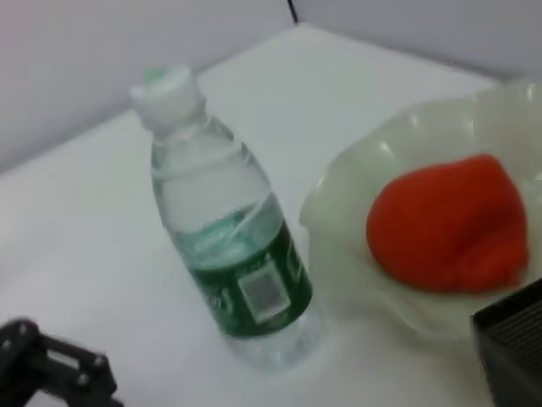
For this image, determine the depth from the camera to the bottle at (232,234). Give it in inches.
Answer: 14.3
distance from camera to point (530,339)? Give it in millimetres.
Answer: 266
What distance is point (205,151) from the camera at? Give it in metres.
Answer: 0.351
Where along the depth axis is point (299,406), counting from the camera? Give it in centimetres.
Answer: 38.8
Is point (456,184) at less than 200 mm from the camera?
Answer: no
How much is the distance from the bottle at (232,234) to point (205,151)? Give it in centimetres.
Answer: 4.4
